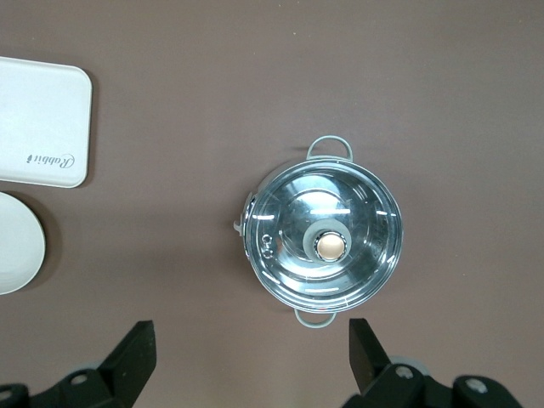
**Compute the norm of the vector from the spot at [265, 293] to the spot at [510, 323]. Answer in millimeters. Format: JSON**
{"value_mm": 506}

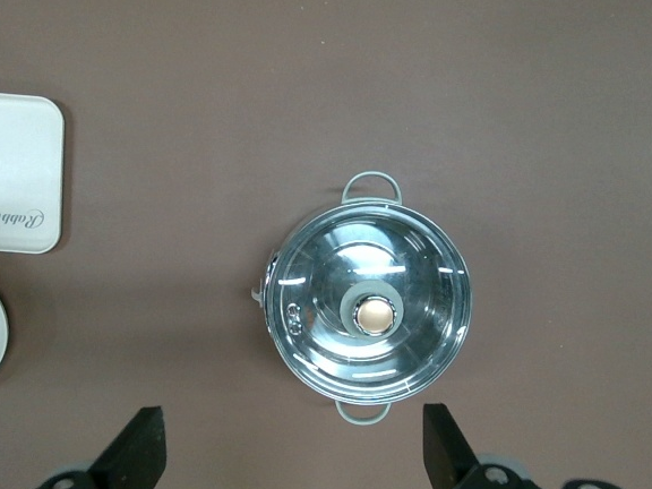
**Compute the norm of the vector from the spot at [597, 113] to the spot at [499, 333]. Answer in millimeters. Format: JSON**
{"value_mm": 352}

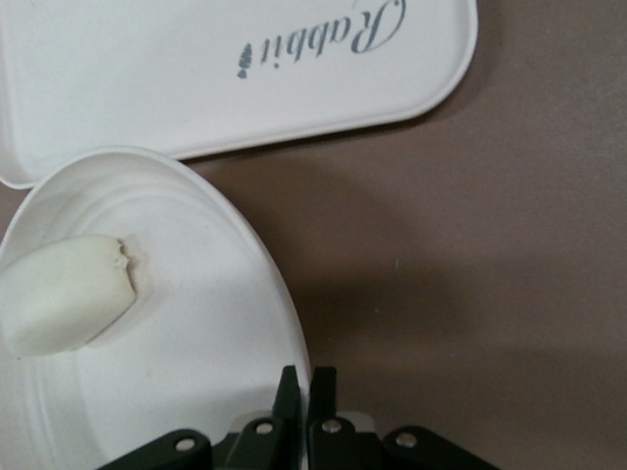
**Compute the norm of the vector from the spot at [263, 109] to the spot at [598, 450]. Answer in millimeters. Format: JSON**
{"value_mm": 207}

